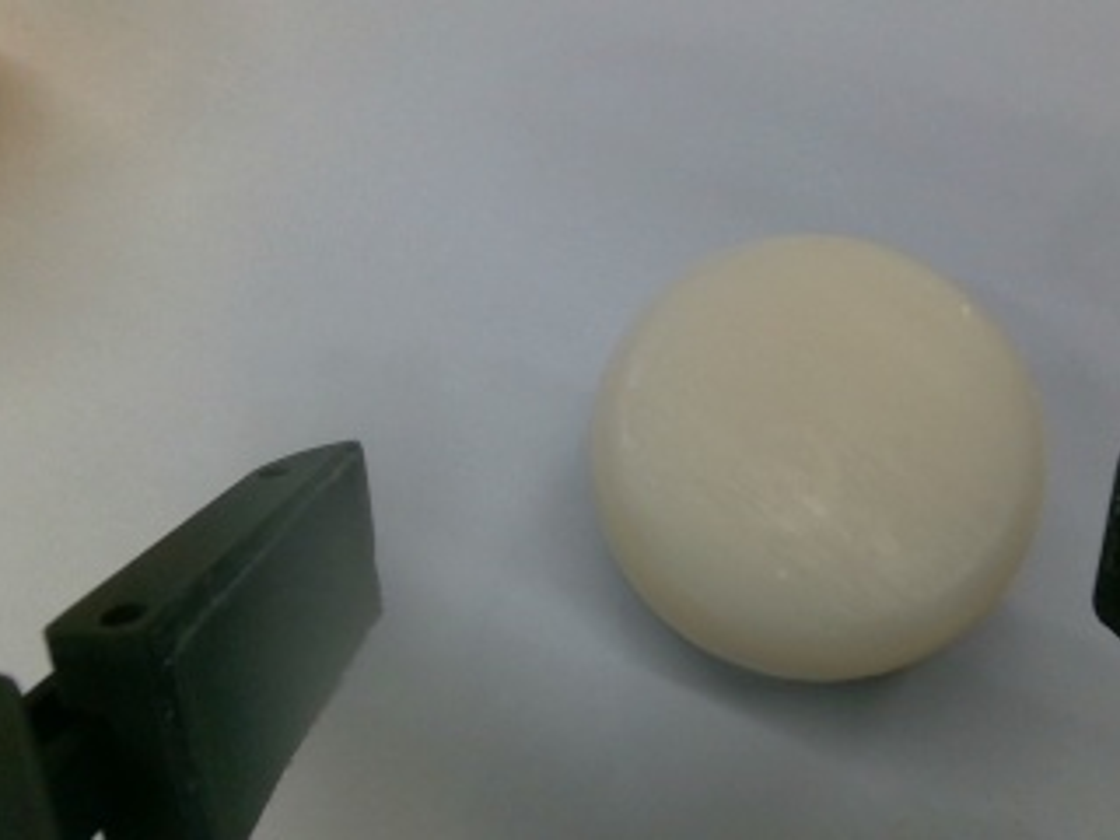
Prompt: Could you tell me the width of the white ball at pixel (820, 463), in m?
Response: About 0.063 m

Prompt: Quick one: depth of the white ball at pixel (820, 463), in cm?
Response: About 10.2 cm

